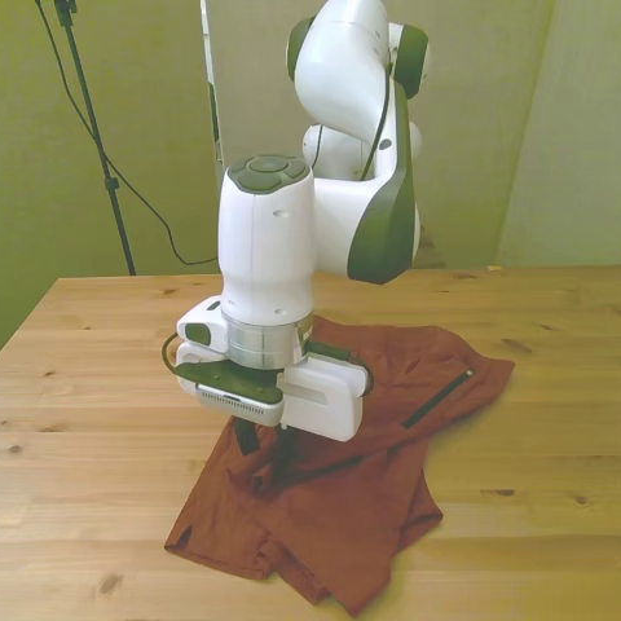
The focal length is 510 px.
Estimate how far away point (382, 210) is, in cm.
46.7
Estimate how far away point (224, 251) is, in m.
0.433
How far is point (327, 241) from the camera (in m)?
0.482
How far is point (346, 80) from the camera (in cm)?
57.1
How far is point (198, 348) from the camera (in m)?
0.511
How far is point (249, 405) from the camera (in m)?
0.527
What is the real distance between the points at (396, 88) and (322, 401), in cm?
35.2
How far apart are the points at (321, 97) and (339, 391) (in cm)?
34.7
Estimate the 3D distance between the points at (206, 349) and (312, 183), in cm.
19.4
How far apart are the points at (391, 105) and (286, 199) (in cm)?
23.2
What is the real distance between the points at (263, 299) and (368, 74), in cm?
30.3
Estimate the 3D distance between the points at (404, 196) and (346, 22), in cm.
25.8
